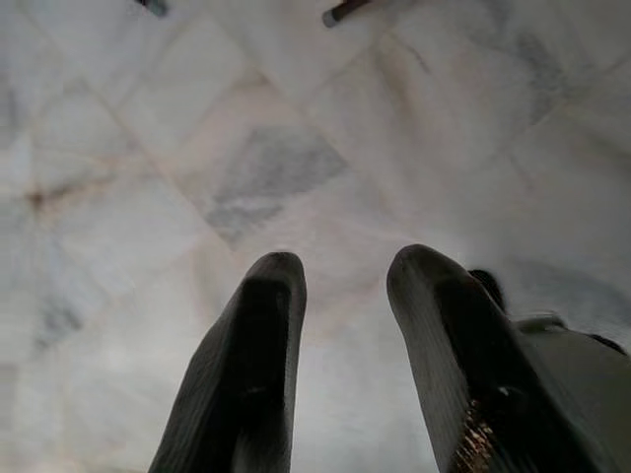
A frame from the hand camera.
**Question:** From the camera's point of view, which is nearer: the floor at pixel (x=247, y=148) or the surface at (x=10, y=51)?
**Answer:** floor at pixel (x=247, y=148)

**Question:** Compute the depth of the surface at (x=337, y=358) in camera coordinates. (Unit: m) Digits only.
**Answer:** 0.665

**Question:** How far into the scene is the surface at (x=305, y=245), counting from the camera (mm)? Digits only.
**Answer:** 692

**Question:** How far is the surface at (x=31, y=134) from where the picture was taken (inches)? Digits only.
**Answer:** 33.0

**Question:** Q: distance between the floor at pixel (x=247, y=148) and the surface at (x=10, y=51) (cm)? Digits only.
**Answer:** 60.5

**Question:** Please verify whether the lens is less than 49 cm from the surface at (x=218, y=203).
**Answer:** No

